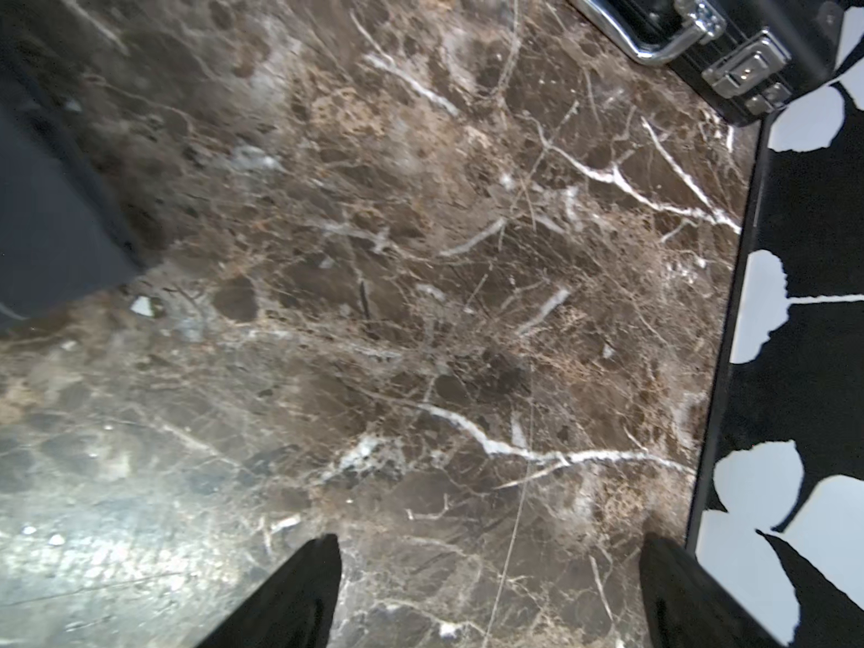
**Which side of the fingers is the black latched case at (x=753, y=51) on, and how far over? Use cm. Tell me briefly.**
About 16 cm to the right.

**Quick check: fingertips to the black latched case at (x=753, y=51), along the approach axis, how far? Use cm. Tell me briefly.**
22 cm more.

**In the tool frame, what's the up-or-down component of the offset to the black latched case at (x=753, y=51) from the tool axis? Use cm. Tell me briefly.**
The black latched case at (x=753, y=51) is 13 cm up.

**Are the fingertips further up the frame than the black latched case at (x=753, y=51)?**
No.

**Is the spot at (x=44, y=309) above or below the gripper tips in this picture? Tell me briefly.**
In the picture, the spot at (x=44, y=309) is above the gripper tips.

